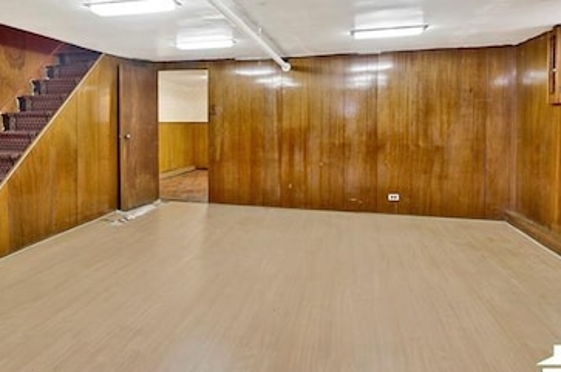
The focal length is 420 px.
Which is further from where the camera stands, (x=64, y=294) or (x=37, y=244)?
(x=37, y=244)

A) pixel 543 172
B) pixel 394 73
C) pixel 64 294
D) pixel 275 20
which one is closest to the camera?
pixel 64 294

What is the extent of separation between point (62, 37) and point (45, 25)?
0.61 m

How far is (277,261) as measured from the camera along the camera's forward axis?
4124 mm

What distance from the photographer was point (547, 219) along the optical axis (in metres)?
4.99

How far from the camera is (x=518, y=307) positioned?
331 cm

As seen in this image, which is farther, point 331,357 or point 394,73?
point 394,73

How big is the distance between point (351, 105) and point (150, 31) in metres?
3.20

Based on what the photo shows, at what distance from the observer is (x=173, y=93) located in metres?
9.66

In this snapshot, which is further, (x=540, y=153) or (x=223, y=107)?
(x=223, y=107)

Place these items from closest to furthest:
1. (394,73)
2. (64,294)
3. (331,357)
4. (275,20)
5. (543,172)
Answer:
(331,357), (64,294), (275,20), (543,172), (394,73)

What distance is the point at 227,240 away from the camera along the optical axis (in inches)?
188

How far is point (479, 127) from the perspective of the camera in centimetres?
590

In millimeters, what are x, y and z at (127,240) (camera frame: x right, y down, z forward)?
(-1746, 595, 4682)

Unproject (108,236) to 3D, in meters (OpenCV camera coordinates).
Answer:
(-2.00, 0.58, 4.77)

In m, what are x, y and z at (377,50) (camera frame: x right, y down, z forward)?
(1.33, -1.91, 5.80)

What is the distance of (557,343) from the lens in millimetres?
2835

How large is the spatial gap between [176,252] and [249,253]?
740 mm

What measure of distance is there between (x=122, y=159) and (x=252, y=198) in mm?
2094

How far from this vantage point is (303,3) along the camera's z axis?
10.7 feet

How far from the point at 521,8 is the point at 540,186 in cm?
228

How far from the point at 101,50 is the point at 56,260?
2.78 meters

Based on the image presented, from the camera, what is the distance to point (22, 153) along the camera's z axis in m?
4.10
